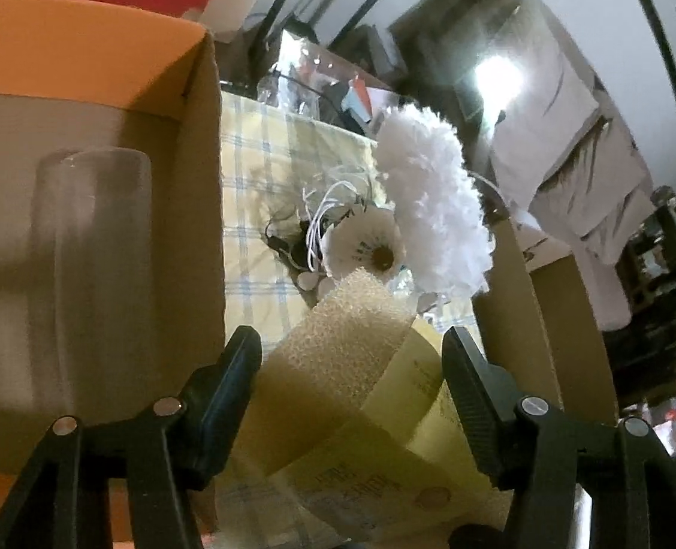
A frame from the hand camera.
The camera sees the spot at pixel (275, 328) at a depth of 27.4 cm.
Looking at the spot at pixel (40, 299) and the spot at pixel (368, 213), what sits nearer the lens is the spot at pixel (40, 299).
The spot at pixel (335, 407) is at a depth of 9.9 cm.
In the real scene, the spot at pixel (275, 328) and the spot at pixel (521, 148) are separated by 104.4 cm, point to point.
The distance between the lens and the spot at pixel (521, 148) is 99.6 cm.
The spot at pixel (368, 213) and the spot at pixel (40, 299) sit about 24.5 cm from each other.
